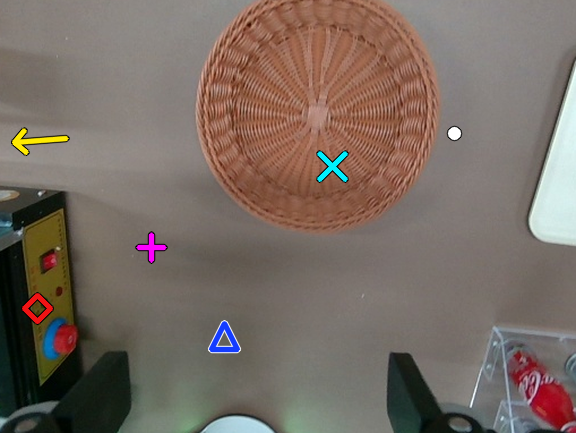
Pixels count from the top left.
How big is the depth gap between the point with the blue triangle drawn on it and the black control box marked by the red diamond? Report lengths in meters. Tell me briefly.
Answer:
0.107 metres behind.
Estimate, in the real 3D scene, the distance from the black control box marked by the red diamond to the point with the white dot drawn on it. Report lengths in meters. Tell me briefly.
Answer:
About 0.600 metres.
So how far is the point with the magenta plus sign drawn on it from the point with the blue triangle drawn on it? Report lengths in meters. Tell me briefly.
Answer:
About 0.179 metres, straight-line.
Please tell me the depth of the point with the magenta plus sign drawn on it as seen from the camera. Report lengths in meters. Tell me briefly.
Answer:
It's 0.655 metres away.
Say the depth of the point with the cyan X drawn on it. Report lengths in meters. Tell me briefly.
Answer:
Looks like 0.588 metres.
